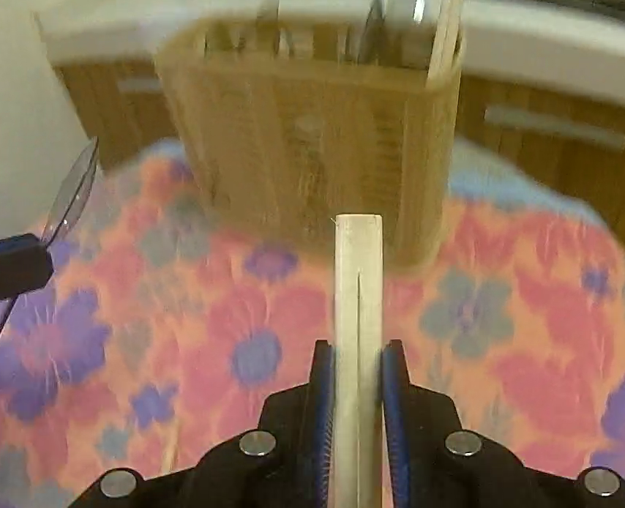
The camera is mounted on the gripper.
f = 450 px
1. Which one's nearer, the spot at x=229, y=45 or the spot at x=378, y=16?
spot at x=378, y=16
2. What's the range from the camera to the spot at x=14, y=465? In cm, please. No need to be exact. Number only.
23
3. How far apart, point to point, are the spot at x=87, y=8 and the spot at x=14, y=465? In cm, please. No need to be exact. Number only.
68
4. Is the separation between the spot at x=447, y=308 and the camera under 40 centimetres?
Yep.
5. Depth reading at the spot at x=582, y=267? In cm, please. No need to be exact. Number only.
28
